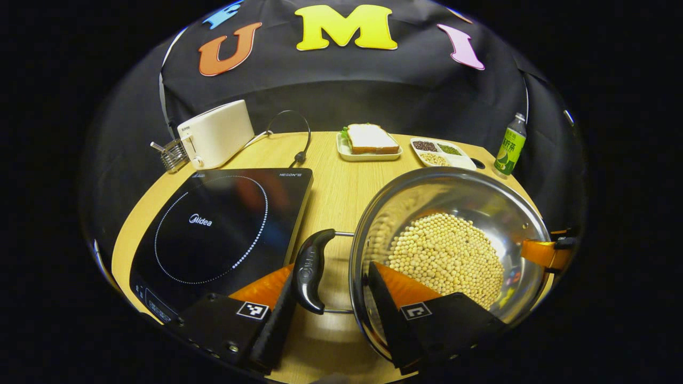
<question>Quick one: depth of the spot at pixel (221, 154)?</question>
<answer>That's 322 mm.</answer>
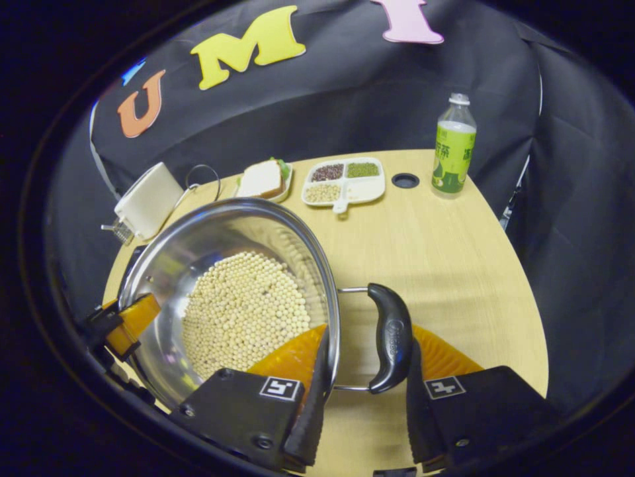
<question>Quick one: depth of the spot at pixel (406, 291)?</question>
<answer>That's 242 mm.</answer>
